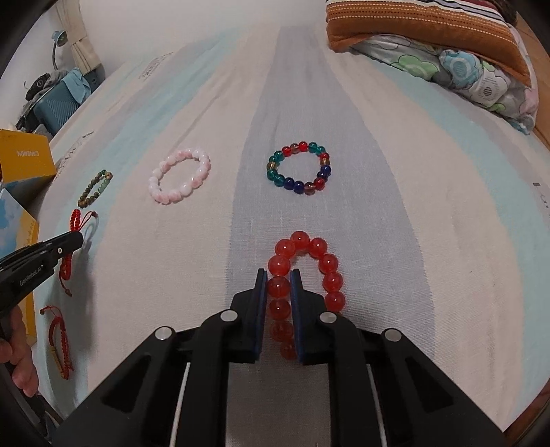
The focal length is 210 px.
farther from viewpoint point [283, 101] vs point [414, 173]: point [283, 101]
farther from camera (point [437, 315] vs point [392, 209]): point [392, 209]
camera-to-point [286, 80] distance: 34.3 cm
